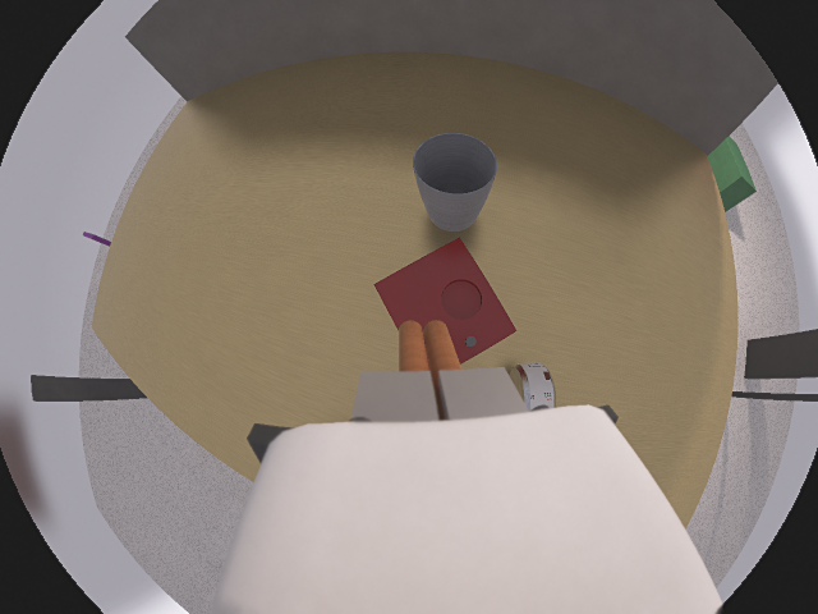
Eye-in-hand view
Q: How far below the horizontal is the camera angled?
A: 78°.
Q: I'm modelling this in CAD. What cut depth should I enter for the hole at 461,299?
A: 0.9 cm.
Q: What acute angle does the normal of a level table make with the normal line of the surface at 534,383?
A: 35°.
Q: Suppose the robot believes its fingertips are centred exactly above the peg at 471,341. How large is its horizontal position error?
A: 4.2 cm.
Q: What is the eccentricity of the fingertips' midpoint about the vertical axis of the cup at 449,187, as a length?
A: 19.0 cm.
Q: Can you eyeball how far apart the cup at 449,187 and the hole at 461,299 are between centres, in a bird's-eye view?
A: 13.4 cm.
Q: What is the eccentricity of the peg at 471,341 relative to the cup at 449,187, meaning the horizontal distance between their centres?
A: 18.7 cm.
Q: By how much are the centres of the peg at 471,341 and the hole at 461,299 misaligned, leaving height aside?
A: 5.3 cm.
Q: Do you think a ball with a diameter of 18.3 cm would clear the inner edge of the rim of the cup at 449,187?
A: No.
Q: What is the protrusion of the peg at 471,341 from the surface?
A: 1.5 cm.
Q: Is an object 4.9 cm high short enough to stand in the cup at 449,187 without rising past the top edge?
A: Yes.
